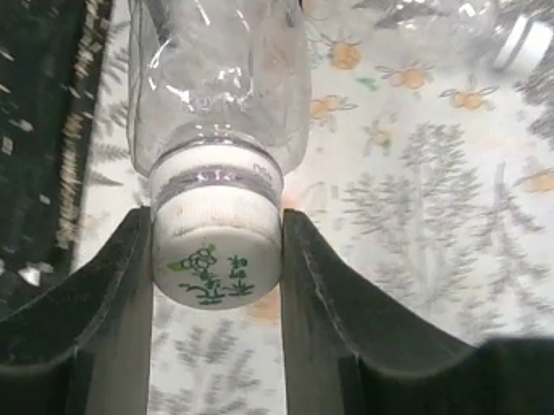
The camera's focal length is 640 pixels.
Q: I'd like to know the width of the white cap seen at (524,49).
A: Roughly 2.1 cm.
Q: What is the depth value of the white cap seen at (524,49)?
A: Roughly 33.4 cm.
